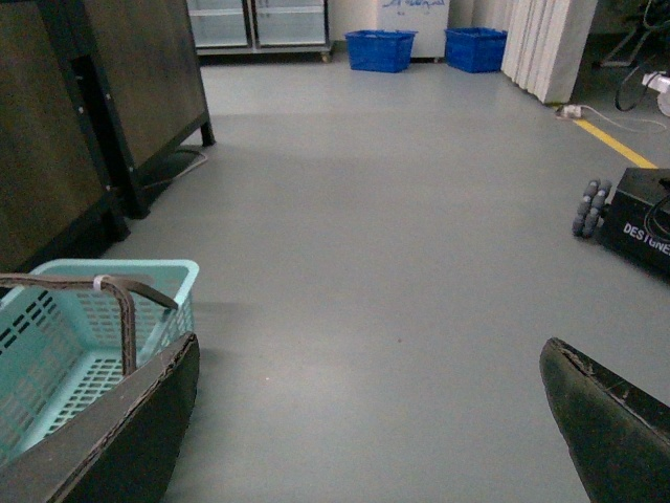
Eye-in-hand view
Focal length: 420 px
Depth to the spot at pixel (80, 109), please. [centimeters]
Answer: 104.6
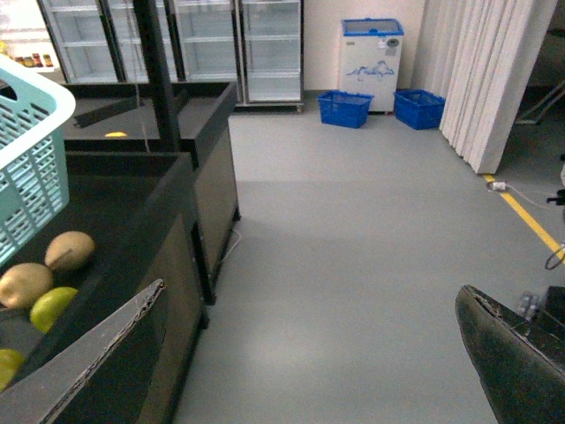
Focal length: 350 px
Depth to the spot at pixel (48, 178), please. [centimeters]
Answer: 42.5
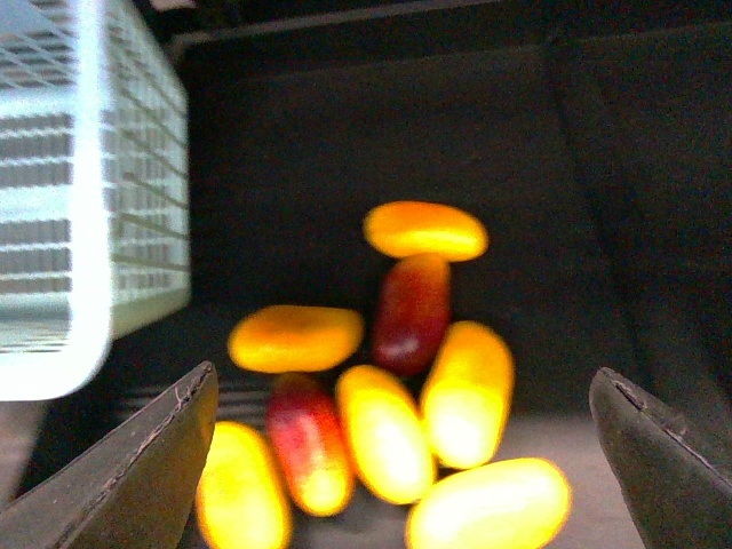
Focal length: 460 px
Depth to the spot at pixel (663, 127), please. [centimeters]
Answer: 51.4
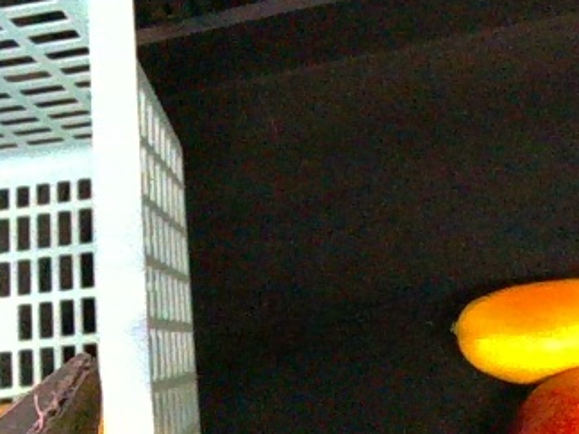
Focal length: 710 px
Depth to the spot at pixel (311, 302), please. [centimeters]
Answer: 51.3
